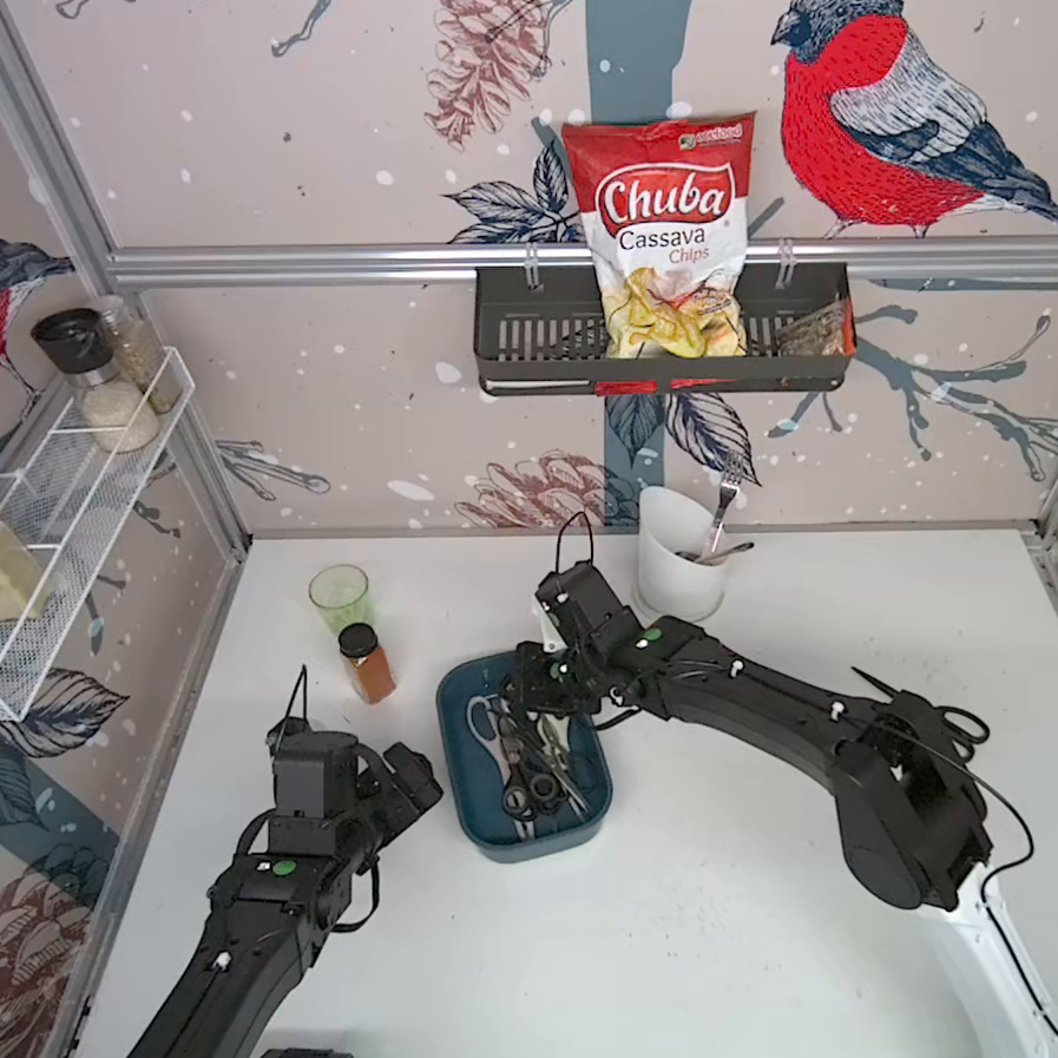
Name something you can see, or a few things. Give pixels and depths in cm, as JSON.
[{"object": "pink kitchen scissors", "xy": [487, 715], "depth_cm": 101.7}, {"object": "orange spice bottle", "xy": [368, 663], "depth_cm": 100.2}, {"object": "utensils in cup", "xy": [711, 552], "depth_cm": 108.9}, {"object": "green glass cup", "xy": [343, 593], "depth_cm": 111.6}, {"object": "red cassava chips bag", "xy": [664, 231], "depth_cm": 83.3}, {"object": "black lid spice jar", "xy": [80, 340], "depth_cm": 78.7}]
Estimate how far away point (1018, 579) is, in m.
1.183
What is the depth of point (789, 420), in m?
1.170
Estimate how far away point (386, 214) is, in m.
0.927
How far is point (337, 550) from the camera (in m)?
1.231
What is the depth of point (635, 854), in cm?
92.3
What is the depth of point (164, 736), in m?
1.083
